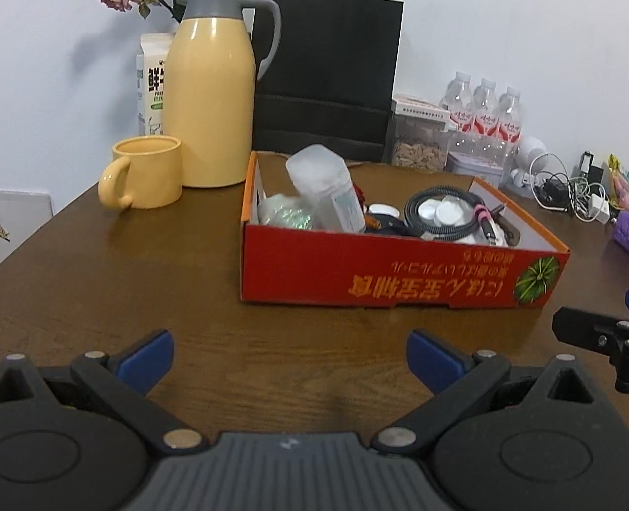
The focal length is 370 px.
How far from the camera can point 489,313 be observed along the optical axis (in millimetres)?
332

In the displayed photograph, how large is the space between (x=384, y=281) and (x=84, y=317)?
25.5 centimetres

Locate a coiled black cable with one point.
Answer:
[446, 209]

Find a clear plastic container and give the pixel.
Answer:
(328,195)

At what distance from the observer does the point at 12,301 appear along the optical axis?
25.5cm

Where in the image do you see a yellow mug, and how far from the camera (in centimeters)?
(144, 180), 42.1 centimeters

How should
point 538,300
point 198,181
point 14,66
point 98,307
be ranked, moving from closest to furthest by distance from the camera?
point 98,307 < point 538,300 < point 198,181 < point 14,66

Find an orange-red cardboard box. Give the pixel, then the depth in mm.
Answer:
[397, 278], 298 mm

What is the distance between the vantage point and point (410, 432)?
0.064 meters

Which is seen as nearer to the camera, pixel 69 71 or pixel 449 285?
pixel 449 285

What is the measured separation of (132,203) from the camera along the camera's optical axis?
1.421 feet

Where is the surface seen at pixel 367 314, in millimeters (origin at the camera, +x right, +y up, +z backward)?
(46, -51, -313)

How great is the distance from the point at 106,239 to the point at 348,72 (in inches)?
18.40

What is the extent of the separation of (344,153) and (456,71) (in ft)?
1.059

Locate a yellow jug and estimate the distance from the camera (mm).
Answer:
(210, 97), 454 mm

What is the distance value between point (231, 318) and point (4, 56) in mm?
987

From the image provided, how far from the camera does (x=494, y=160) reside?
70.5 cm

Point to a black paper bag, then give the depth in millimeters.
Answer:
[326, 72], 575 millimeters

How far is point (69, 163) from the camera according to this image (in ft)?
2.480

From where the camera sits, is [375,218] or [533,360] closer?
[533,360]

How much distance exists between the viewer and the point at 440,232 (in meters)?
0.359

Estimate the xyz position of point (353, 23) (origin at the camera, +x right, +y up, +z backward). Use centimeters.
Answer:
(7.3, 39.2, -52.8)

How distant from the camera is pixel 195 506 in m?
0.042
